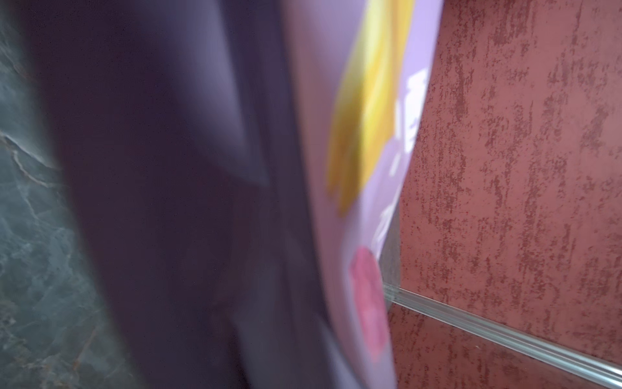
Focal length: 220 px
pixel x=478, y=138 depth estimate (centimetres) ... 48
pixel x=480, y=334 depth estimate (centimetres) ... 56
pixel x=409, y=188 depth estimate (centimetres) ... 60
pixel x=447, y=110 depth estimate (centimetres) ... 50
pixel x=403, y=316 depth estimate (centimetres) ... 65
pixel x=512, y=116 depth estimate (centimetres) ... 43
